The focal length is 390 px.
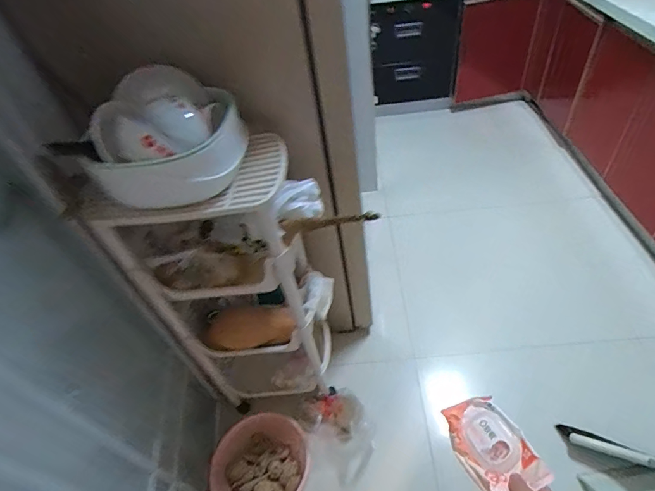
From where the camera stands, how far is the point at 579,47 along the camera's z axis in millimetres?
1922

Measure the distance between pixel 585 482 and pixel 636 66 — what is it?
162.0cm

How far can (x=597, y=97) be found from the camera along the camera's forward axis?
1789mm

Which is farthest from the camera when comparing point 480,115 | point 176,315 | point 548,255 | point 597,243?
point 480,115

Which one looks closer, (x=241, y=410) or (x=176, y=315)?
(x=176, y=315)

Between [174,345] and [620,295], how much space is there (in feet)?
5.387

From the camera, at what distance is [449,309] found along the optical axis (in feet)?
5.239

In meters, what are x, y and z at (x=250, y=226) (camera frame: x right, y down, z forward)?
(-0.163, -0.040, 0.847)

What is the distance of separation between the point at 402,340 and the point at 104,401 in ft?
3.167

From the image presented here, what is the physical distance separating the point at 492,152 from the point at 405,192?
555 mm

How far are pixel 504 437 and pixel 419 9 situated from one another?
2.234 m

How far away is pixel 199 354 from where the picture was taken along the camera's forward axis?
44.07 inches

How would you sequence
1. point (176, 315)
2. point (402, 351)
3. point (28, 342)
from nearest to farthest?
point (28, 342) → point (176, 315) → point (402, 351)

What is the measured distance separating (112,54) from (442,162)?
1841 mm

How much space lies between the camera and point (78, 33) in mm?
890

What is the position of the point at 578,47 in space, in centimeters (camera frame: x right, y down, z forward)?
(129.7, -102.0, 192.7)

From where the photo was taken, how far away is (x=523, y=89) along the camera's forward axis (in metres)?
2.260

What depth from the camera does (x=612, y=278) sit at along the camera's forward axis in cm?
151.3

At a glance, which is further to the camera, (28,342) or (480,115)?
(480,115)

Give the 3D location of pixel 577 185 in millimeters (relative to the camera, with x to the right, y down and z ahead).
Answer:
(1210, -290, 1808)

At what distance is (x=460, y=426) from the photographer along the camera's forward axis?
555 millimetres

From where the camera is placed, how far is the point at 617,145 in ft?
5.281

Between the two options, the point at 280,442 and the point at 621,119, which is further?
the point at 621,119
